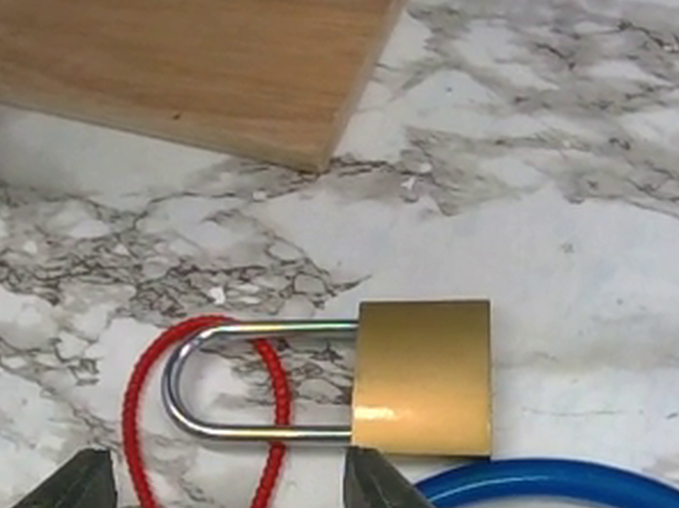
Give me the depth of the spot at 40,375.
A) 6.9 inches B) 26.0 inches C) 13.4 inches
C
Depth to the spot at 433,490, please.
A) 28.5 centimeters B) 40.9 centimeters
A
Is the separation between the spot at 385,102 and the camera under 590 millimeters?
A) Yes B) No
A
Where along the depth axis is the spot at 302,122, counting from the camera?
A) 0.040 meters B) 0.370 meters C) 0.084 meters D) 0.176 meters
B
